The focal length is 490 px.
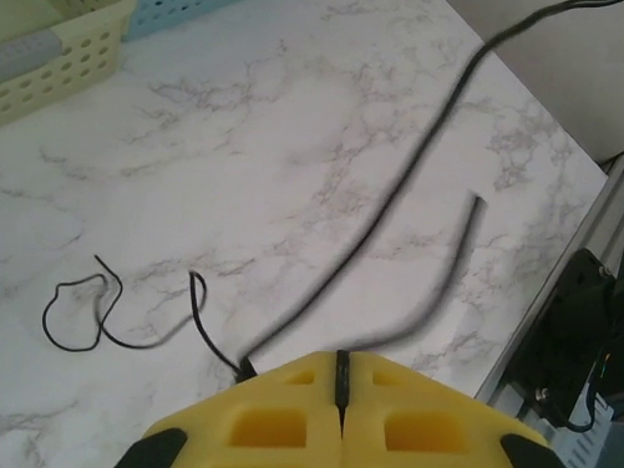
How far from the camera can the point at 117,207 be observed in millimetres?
354

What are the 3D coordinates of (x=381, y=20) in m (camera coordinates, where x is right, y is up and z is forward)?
(0.080, 0.245, 0.550)

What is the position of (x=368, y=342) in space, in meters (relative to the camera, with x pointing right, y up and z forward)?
(0.045, -0.086, 0.385)

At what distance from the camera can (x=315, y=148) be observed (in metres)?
0.441

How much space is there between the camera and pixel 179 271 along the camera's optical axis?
13.87 inches

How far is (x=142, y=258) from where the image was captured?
346mm

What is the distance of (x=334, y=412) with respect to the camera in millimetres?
70

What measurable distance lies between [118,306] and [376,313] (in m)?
0.195

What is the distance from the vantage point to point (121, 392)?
30.9 centimetres

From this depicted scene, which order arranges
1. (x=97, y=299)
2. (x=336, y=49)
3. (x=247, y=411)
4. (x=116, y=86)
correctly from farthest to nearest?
(x=336, y=49), (x=116, y=86), (x=97, y=299), (x=247, y=411)

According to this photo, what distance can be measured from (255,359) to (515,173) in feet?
1.189

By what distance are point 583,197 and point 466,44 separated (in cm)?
23.8

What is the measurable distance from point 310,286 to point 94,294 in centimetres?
15.4

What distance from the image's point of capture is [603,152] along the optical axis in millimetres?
659

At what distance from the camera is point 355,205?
1.420ft

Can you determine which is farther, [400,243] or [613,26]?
[613,26]

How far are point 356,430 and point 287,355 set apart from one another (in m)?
0.300

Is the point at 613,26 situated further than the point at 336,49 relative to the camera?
Yes

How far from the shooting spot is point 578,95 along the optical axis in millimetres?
639

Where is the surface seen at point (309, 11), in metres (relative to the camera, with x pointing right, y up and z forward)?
(-0.002, 0.234, 0.509)

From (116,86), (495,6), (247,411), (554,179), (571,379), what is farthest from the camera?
(495,6)

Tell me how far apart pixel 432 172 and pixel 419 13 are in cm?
23.0

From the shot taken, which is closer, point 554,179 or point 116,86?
point 116,86
